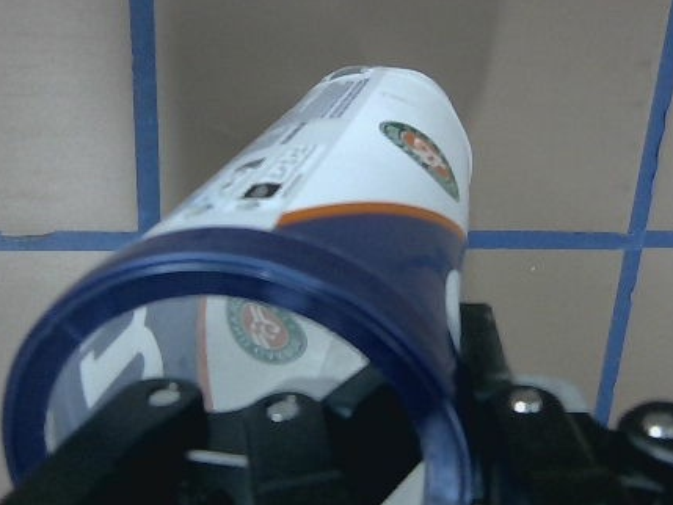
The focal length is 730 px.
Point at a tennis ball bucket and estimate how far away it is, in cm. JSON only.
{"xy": [308, 264], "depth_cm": 11.4}
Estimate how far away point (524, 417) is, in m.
0.11
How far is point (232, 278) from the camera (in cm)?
11.3
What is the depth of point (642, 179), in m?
0.37
